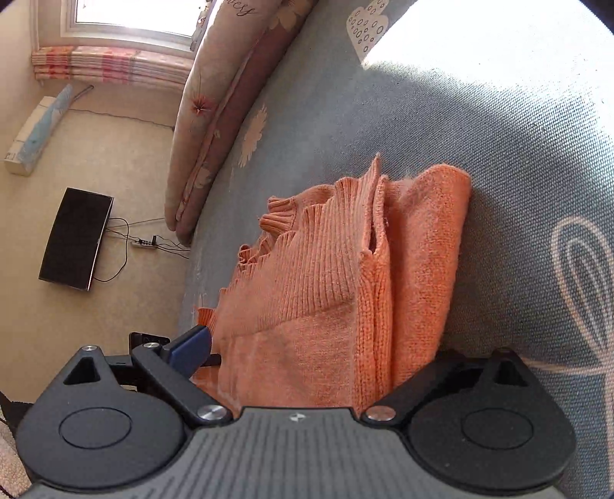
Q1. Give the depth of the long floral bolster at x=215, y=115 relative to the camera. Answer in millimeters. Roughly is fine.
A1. 730

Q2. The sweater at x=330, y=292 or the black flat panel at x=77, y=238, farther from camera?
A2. black flat panel

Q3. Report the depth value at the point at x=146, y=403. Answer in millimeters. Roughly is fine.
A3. 55

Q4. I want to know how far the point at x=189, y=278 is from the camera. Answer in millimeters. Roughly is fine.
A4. 1161

